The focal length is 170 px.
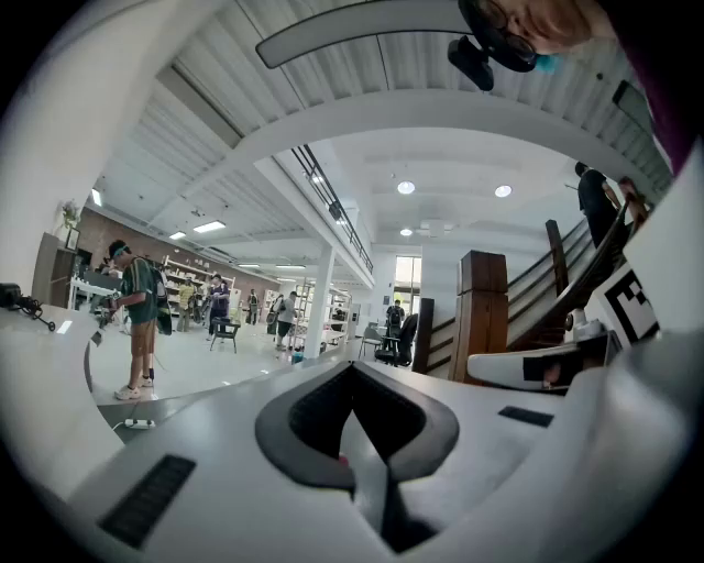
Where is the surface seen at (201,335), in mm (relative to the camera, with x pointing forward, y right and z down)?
(2921, -3347, 1201)

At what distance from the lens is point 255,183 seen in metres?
1.671

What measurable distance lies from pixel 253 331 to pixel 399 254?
16.335 ft

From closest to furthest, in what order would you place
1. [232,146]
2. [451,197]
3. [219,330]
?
[232,146]
[219,330]
[451,197]

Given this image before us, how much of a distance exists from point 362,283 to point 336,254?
5.084 ft

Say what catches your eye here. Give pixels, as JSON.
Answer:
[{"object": "green shirt", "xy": [136, 312]}, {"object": "curved white table", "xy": [43, 345]}]

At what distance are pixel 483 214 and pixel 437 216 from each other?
4.222 ft

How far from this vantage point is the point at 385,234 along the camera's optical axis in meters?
5.324

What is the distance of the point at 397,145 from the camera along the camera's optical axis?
2.599 metres

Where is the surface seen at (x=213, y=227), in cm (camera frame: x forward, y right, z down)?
(247.1, -250.4, -101.6)

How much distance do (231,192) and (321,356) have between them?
3307 mm

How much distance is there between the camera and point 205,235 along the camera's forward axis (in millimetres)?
3549

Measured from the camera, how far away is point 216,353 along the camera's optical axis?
2.446 metres

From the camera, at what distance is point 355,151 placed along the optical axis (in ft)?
9.429

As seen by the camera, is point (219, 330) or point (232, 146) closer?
point (232, 146)

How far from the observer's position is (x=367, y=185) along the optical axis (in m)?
3.776

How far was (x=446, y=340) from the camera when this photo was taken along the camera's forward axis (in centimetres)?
153.2

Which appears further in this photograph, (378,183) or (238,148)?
(378,183)
